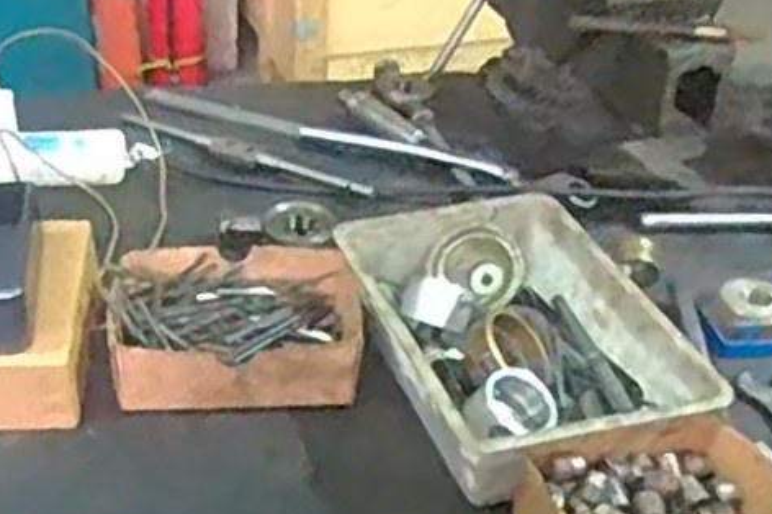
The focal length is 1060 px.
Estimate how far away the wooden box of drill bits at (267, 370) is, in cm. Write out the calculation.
Opposite edges: (105, 329), (364, 329)
True span ≈ 18.2 cm
Apparent span = 364 - 105 = 259 px
Depth = focal length · true span / apparent span = 1060 · 18.2 / 259 = 74.5 cm
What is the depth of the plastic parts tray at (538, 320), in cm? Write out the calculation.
Opposite edges: (392, 213), (511, 499)
True span ≈ 20.8 cm
Apparent span = √((511 - 392)² + (499 - 213)²) = 310 px
Depth = focal length · true span / apparent span = 1060 · 20.8 / 310 = 71.1 cm
